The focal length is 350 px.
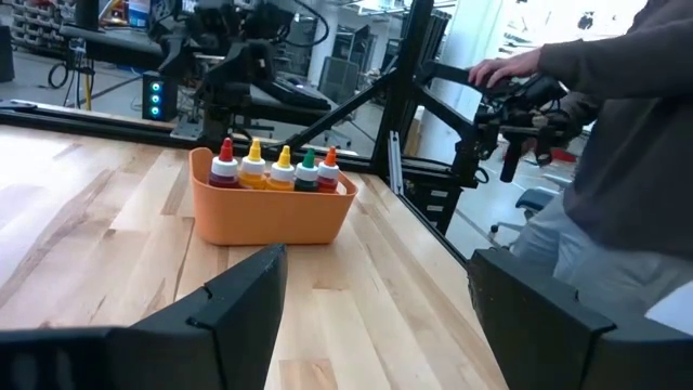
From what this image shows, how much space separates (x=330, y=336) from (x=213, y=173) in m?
0.231

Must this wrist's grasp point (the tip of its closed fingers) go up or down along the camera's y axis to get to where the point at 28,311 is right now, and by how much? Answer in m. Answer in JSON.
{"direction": "down", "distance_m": 0.075}

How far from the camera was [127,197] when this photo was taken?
47.6 centimetres

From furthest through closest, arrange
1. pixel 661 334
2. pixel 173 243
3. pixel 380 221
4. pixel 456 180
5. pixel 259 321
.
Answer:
pixel 456 180
pixel 380 221
pixel 173 243
pixel 259 321
pixel 661 334

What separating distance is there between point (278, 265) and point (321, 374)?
0.802 ft

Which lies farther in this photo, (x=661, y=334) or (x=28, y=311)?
(x=28, y=311)

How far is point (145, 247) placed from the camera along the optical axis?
0.396 meters

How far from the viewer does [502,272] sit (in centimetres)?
8.6

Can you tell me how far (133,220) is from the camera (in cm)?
43.7

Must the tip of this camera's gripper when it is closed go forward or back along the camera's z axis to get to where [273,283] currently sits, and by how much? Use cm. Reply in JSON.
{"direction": "back", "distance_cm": 2.2}

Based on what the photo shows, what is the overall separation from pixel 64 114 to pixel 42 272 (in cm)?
48.1

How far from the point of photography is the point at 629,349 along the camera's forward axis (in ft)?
0.175

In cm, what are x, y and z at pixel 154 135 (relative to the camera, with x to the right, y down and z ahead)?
(-37.5, -11.9, 66.9)

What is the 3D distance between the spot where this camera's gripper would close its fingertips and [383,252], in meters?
0.393

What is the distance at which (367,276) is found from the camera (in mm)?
439

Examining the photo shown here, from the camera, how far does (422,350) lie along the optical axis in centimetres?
34.9

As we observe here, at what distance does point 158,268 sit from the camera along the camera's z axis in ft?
1.215

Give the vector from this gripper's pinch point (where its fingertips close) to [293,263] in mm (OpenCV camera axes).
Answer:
(-78, 61, 319)

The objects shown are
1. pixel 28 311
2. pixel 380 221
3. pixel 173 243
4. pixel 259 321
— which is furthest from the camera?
pixel 380 221

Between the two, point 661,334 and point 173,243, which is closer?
point 661,334

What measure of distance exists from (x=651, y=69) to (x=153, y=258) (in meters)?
0.706

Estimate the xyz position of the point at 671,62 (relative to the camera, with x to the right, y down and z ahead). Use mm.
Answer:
(450, -189, 485)

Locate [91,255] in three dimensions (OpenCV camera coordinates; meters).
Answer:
(-0.272, 0.060, 0.365)

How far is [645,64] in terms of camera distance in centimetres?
49.9

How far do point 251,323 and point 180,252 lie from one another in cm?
37.4

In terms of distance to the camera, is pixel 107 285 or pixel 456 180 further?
pixel 456 180

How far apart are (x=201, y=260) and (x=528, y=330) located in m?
0.387
